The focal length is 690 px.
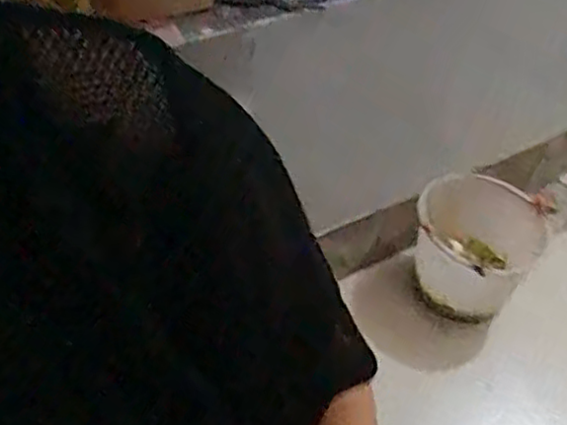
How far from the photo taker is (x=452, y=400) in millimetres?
1600

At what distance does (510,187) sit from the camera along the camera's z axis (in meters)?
1.672

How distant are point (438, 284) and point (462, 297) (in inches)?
2.58

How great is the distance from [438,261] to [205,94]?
1.327 m

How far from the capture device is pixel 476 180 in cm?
170.0

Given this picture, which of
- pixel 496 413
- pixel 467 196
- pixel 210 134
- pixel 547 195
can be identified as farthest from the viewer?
pixel 547 195

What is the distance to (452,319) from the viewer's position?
1730 millimetres

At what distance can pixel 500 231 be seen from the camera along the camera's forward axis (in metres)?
1.709

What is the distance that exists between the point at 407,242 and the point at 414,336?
0.891 feet

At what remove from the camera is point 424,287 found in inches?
66.65

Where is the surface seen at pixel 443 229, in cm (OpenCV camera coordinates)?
(41.4, 4.4, 179.5)

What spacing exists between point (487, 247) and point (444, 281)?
0.640 feet

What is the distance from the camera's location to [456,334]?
1731mm

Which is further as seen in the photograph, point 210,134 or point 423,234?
point 423,234

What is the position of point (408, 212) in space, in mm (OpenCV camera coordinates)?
(290, 0, 1607)

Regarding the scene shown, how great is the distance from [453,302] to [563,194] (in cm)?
57.3

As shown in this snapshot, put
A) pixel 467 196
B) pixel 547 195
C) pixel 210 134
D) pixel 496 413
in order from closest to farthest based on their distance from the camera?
pixel 210 134 < pixel 496 413 < pixel 467 196 < pixel 547 195

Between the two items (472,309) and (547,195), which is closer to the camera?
(472,309)

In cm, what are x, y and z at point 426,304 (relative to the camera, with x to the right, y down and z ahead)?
(35.2, 22.6, 170.5)

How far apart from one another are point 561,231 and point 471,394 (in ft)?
2.070

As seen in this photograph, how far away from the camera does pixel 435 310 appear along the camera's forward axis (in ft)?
5.610

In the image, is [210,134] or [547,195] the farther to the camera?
[547,195]

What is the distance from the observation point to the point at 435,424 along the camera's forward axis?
1563mm
